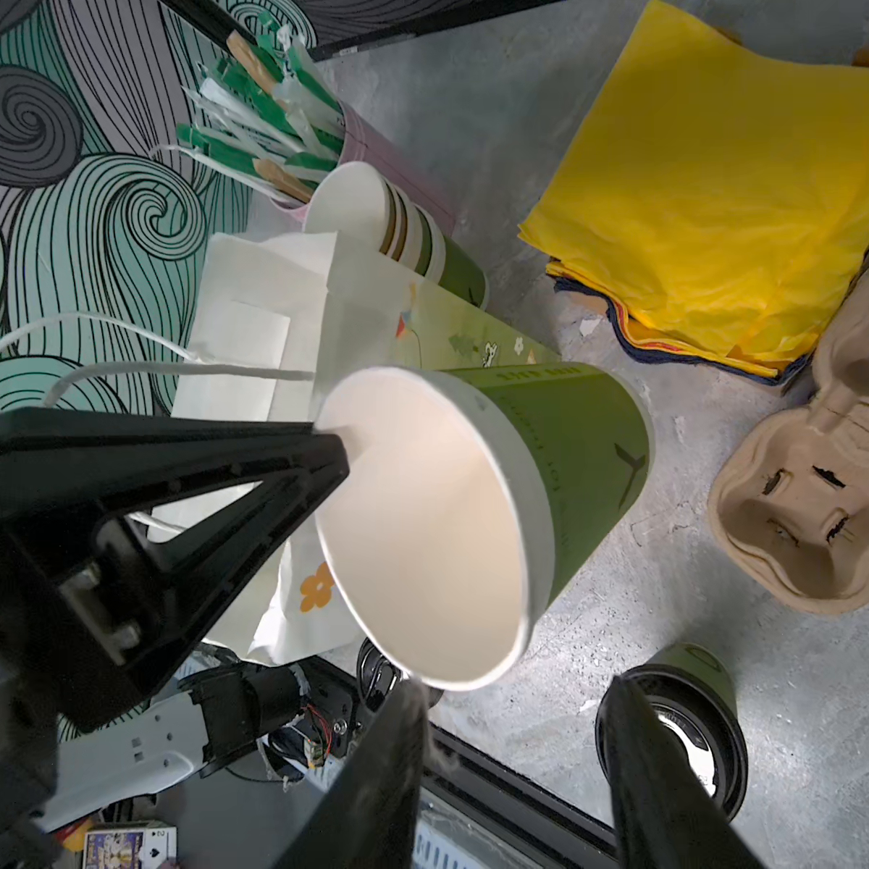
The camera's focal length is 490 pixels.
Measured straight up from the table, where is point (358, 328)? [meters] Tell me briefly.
Measured up from the table, point (358, 328) is at 0.247 metres.

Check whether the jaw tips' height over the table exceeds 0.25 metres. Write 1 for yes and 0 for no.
1

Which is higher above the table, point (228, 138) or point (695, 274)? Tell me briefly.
Of point (228, 138) and point (695, 274), point (228, 138) is higher.

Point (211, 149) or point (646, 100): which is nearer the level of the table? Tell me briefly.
The one that's lower is point (646, 100).

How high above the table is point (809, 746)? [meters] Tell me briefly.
Relative to the table, the height of point (809, 746) is 0.000 metres.

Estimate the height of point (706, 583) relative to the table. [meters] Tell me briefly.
Measured up from the table, point (706, 583) is at 0.000 metres.

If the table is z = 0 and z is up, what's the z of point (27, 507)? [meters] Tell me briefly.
Point (27, 507) is 0.386 metres above the table.

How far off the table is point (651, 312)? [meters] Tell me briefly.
Point (651, 312) is 0.045 metres above the table.

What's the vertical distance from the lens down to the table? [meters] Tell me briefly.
The camera is 0.431 metres above the table.

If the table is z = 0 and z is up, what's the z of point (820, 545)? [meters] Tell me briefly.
Point (820, 545) is 0.038 metres above the table.

